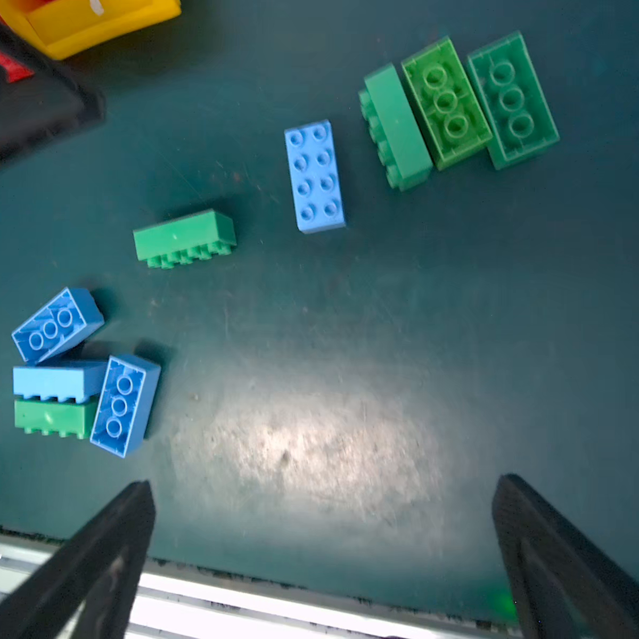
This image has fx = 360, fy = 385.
Q: In the camera view, does sliding the light blue lego @ (68, 318) toward the green brick @ (501, 70) mean moving it right or left?
A: right
Q: If I flick the light blue lego @ (68, 318) sideways toward whichever left-or-right border of the image is closest, does it go right or left?
A: left
Q: Suppose the image is a map with north at the bottom. Is the blue brick @ (310, 140) north of the light blue lego @ (68, 318)?
A: no
Q: Which way, left or right, should the view swing so the shot moves off the blue brick @ (310, 140) and onto the green brick @ (501, 70)?
A: right
Q: A caption banner slides in from one edge of the photo. From which edge, top or bottom, must it come to cover the light blue lego @ (68, 318) before the blue brick @ (310, 140)?
A: bottom
